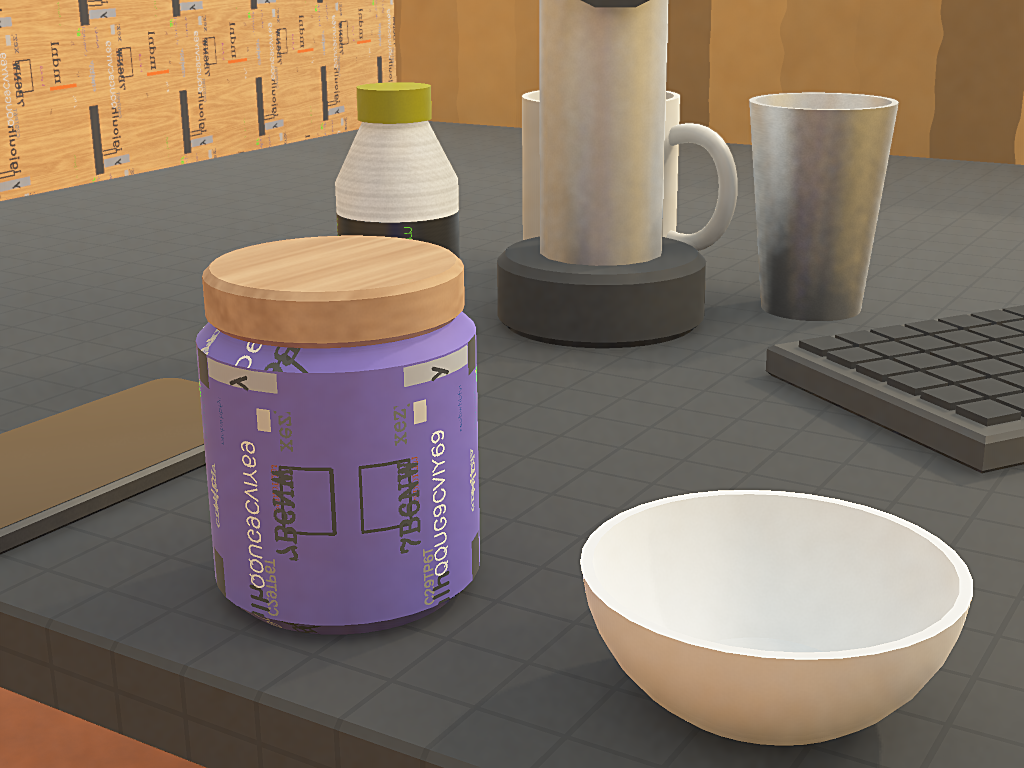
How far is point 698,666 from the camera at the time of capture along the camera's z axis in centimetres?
30.2

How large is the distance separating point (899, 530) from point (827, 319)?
0.334 m

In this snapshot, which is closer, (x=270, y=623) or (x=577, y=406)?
(x=270, y=623)

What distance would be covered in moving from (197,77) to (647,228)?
3.552 metres

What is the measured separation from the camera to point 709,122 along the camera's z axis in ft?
4.094

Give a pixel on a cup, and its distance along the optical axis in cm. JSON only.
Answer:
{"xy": [818, 198], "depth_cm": 65.7}

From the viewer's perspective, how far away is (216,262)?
383mm

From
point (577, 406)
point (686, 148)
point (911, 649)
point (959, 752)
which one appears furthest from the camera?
point (686, 148)

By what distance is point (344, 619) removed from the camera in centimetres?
37.5

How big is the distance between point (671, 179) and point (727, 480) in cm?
28.9

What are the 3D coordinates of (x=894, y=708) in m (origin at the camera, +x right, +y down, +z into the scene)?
(0.086, 0.073, 0.314)

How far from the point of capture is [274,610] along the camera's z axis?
1.239ft

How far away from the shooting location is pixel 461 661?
0.368 m

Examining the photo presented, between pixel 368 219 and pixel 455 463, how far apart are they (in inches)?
7.76

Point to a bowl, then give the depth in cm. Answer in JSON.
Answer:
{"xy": [774, 602], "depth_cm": 37.5}

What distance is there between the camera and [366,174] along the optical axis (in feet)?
1.806

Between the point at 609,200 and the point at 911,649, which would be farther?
the point at 609,200

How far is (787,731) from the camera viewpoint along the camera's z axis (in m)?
0.309

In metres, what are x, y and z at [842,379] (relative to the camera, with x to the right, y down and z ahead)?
(0.132, -0.002, 0.553)
